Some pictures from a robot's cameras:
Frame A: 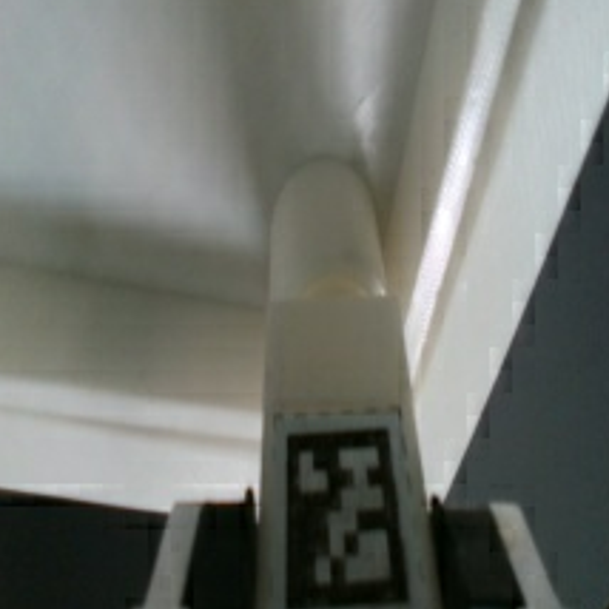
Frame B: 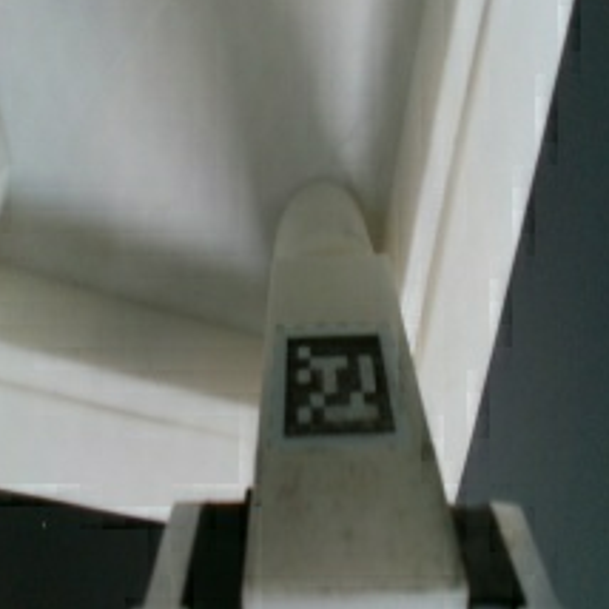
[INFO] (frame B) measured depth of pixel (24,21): 13.0 cm
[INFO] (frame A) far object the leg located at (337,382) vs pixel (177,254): pixel (177,254)
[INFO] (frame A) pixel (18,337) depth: 12.5 cm
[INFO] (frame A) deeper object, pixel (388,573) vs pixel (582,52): pixel (582,52)
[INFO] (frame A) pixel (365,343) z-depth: 8.5 cm
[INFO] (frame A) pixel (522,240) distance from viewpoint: 11.1 cm
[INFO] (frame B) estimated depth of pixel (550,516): 18.8 cm
